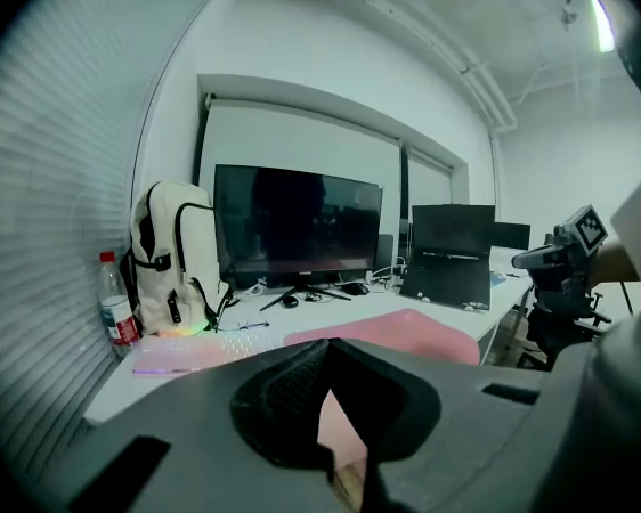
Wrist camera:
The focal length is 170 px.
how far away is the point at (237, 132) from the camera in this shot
0.735 m.
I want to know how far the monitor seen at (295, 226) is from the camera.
0.579 m.
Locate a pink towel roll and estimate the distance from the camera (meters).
No pink towel roll in view.
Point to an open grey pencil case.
Not in this picture.
